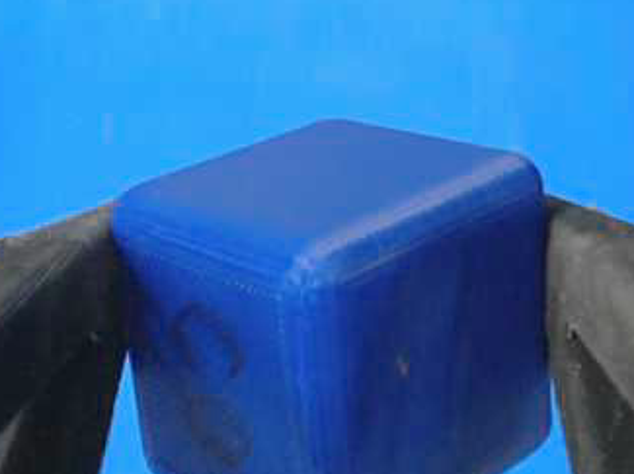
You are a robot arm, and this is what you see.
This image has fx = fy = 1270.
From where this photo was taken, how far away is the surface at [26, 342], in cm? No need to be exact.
10
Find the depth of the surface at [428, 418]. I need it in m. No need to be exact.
0.13
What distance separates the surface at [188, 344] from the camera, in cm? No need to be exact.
13
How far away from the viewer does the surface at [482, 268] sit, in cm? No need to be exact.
13
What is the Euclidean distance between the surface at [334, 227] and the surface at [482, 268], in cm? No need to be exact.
2
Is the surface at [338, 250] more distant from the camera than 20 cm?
no
